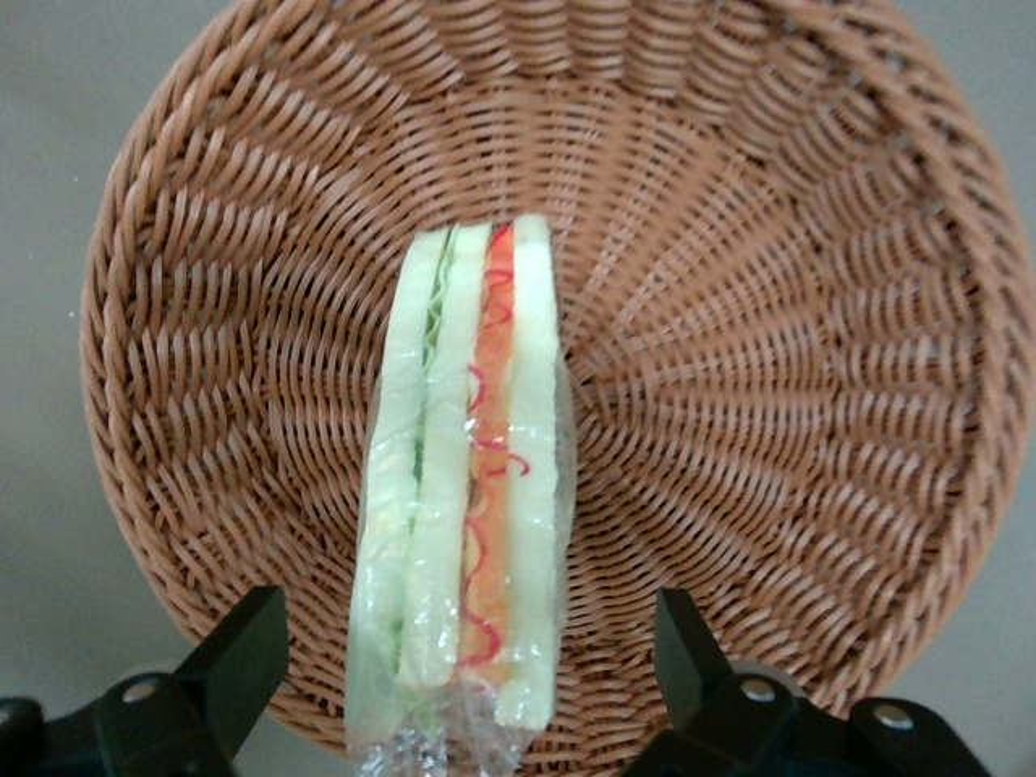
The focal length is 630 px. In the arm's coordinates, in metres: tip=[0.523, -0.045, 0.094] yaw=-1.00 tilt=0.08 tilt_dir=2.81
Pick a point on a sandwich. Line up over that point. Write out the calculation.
Sandwich: pixel (467, 536)
Where the gripper would land: (475, 598)
Error right in the picture ≈ -0.001 m
Error up in the picture ≈ 0.021 m
Picture right, in the arm's axes = (cos(yaw), sin(yaw)) = (cos(-1.00), sin(-1.00)) = (0.540, -0.841)
Picture up, in the arm's axes = (-sin(yaw), cos(yaw)) = (0.841, 0.540)
Move = error right × picture right + error up × picture up = -0.001 × (0.540, -0.841) + 0.021 × (0.841, 0.540) = (0.017, 0.012) m
Target = tip + move = (0.523, -0.045) + (0.017, 0.012) = (0.540, -0.033) m
Distance to move = √(0.017² + 0.012²) = 0.021 m
Lined up before the move (within 0.02 m)? 0.021 ≥ 0.02, so no
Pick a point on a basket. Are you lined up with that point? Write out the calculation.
Basket: pixel (777, 324)
Where the gripper would land: (475, 598)
Error right in the picture ≈ 0.099 m
Error up in the picture ≈ 0.063 m
Picture right, in the arm's axes = (cos(yaw), sin(yaw)) = (cos(-1.00), sin(-1.00)) = (0.540, -0.841)
Picture up, in the arm's axes = (-sin(yaw), cos(yaw)) = (0.841, 0.540)
Move = error right × picture right + error up × picture up = 0.099 × (0.540, -0.841) + 0.063 × (0.841, 0.540) = (0.106, -0.049) m
Target = tip + move = (0.523, -0.045) + (0.106, -0.049) = (0.629, -0.094) m
Distance to move = √(0.106² + (-0.049)²) = 0.117 m
Lined up (within 0.02 m)? 0.117 ≥ 0.02, so no
